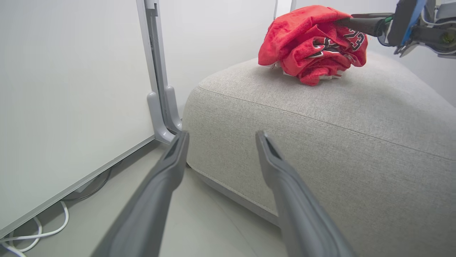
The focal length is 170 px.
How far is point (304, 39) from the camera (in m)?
0.292
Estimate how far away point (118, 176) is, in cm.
58.4
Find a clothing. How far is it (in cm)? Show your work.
Pixel: (314, 46)
Edges: (267, 29), (366, 62)
Size in pixels = sqrt((366 - 267)^2 + (62 - 29)^2) = 104 px
Physical size ≈ 19.2 cm
Depth = focal length * physical size / size in pixels = 170 * 19.2 / 104 = 31.4 cm
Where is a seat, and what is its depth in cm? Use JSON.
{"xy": [320, 125], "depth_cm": 26.6}
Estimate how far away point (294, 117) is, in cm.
28.5
